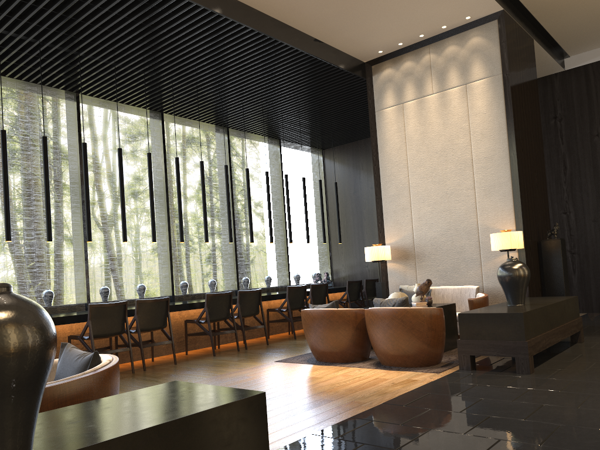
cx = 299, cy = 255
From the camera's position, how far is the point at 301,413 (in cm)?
362

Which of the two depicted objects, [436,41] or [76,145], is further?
[76,145]

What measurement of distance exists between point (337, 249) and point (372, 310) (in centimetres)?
710

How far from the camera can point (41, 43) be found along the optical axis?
6265mm

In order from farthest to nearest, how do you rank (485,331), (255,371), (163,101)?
(163,101), (255,371), (485,331)

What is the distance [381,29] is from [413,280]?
3.50 metres

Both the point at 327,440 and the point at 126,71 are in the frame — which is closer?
the point at 327,440

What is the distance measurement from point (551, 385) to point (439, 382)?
2.74 ft

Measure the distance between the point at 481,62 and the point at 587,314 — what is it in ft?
14.8

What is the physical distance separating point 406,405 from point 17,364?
2.86 m

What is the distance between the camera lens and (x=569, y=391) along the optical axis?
3688mm

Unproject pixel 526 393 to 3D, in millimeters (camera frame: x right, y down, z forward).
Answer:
(1625, 988, 3722)

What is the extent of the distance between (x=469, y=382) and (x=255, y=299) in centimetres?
390

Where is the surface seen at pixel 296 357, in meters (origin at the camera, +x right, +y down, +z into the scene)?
(-0.05, 1.21, 6.19)

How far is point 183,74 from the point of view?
24.5ft

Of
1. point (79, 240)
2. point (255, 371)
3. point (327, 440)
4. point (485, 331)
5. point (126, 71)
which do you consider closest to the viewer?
point (327, 440)

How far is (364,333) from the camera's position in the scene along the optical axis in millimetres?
5525

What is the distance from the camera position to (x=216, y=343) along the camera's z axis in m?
7.90

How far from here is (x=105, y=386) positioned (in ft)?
8.17

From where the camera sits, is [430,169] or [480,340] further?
[430,169]

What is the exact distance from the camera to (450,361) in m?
5.17

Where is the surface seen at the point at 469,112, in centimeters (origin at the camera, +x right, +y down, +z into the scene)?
(227, -193, 697)

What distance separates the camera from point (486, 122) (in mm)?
6823
